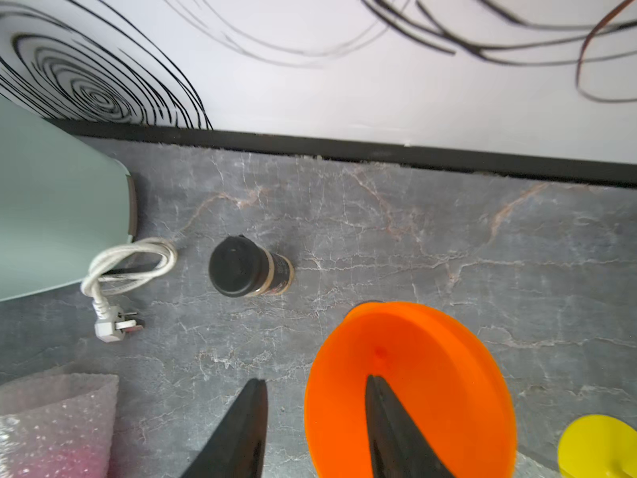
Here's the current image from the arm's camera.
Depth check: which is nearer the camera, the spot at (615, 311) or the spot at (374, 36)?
spot at (374, 36)
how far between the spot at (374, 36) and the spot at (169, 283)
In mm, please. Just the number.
306
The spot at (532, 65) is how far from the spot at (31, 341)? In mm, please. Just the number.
567
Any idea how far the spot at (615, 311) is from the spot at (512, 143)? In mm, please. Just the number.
175
